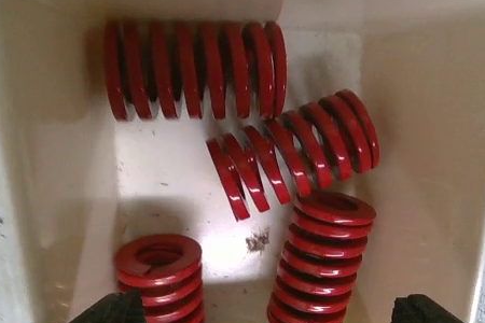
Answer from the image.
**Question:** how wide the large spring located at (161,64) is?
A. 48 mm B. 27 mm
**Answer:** B

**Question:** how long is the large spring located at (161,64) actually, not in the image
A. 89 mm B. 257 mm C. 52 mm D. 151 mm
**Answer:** C

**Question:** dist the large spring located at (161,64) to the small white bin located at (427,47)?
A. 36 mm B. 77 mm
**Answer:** B

